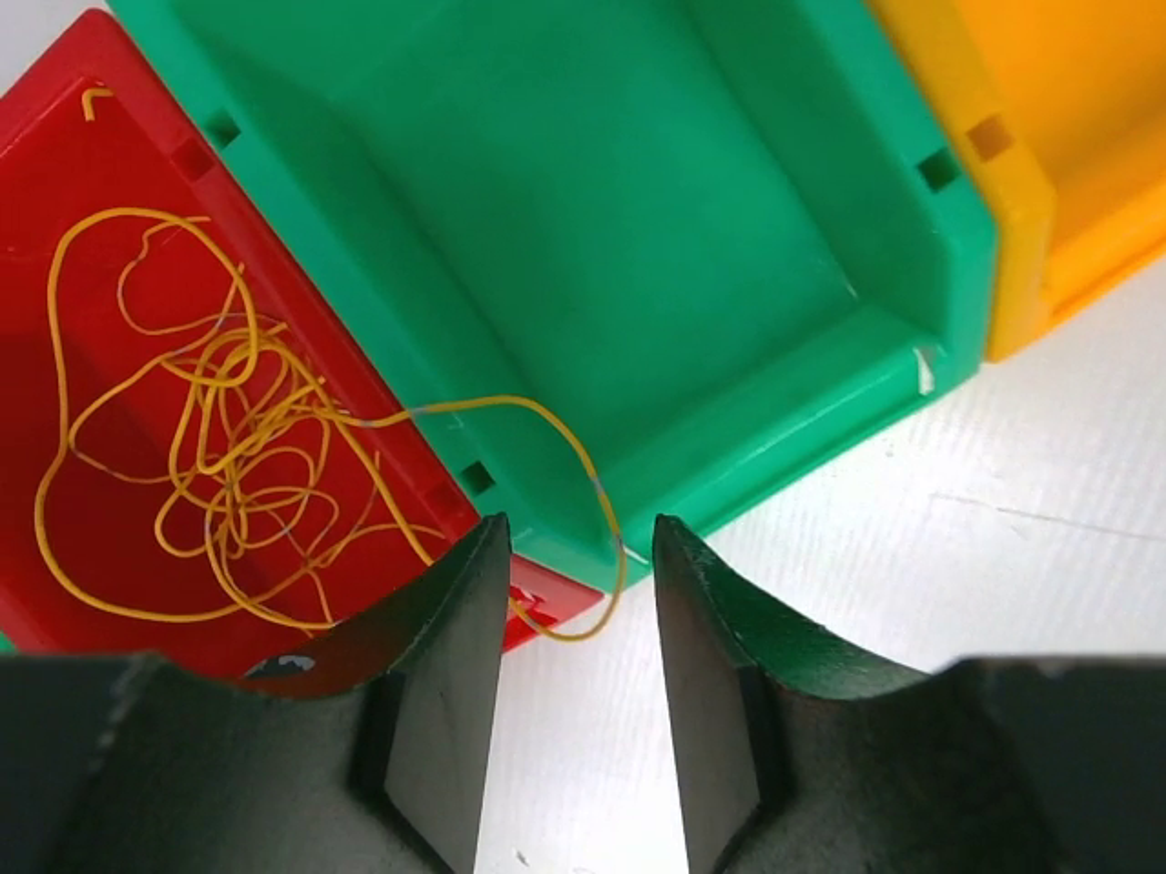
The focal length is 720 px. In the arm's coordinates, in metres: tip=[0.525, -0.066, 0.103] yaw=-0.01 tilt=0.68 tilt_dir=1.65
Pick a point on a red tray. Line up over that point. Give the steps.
Red tray: pixel (70, 168)
Spot straight below the gripper: (596, 466)
Error right in the image ≈ -0.120 m
Error up in the image ≈ 0.078 m
Image right, in the arm's axes = (cos(yaw), sin(yaw)) = (cos(-0.01), sin(-0.01)) = (1.000, -0.010)
Image up, in the arm's axes = (-sin(yaw), cos(yaw)) = (0.010, 1.000)
Move = error right × image right + error up × image up = -0.120 × (1.000, -0.010) + 0.078 × (0.010, 1.000) = (-0.119, 0.079) m
Goal = tip + move = (0.525, -0.066) + (-0.119, 0.079) = (0.406, 0.013) m
Distance to move = √((-0.119)² + 0.079²) = 0.143 m
Lined up before the move (within 0.02 m)? 0.143 ≥ 0.02, so no
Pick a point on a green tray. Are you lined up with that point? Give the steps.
Green tray: pixel (689, 223)
Spot straight below the gripper: (596, 466)
Error right in the image ≈ 0.026 m
Error up in the image ≈ 0.069 m
Image right, in the arm's axes = (cos(yaw), sin(yaw)) = (cos(-0.01), sin(-0.01)) = (1.000, -0.010)
Image up, in the arm's axes = (-sin(yaw), cos(yaw)) = (0.010, 1.000)
Move = error right × image right + error up × image up = 0.026 × (1.000, -0.010) + 0.069 × (0.010, 1.000) = (0.027, 0.069) m
Goal = tip + move = (0.525, -0.066) + (0.027, 0.069) = (0.552, 0.003) m
Distance to move = √(0.027² + 0.069²) = 0.074 m
Lined up (within 0.02 m)? 0.074 ≥ 0.02, so no
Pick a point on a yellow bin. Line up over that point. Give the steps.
Yellow bin: pixel (1046, 90)
Spot straight below the gripper: (596, 466)
Error right in the image ≈ 0.123 m
Error up in the image ≈ 0.104 m
Image right, in the arm's axes = (cos(yaw), sin(yaw)) = (cos(-0.01), sin(-0.01)) = (1.000, -0.010)
Image up, in the arm's axes = (-sin(yaw), cos(yaw)) = (0.010, 1.000)
Move = error right × image right + error up × image up = 0.123 × (1.000, -0.010) + 0.104 × (0.010, 1.000) = (0.124, 0.103) m
Goal = tip + move = (0.525, -0.066) + (0.124, 0.103) = (0.649, 0.037) m
Distance to move = √(0.124² + 0.103²) = 0.161 m
Lined up before the move (within 0.02 m)? 0.161 ≥ 0.02, so no
